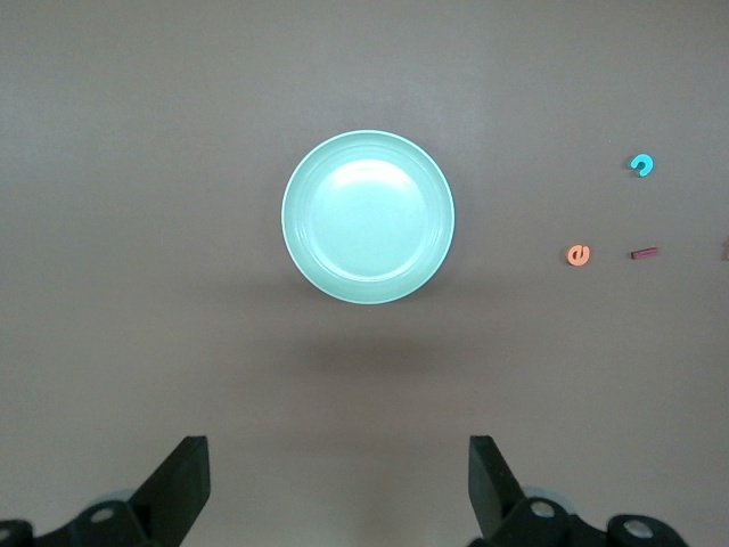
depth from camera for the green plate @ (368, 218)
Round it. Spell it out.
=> Fifty-two centimetres.
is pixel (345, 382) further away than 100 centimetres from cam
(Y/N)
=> N.
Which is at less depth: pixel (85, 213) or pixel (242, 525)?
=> Pixel (85, 213).
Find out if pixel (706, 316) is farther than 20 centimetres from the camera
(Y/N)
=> Y.
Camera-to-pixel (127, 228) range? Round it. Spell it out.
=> Fifty-four centimetres.
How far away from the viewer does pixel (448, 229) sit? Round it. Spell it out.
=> Fifty centimetres.
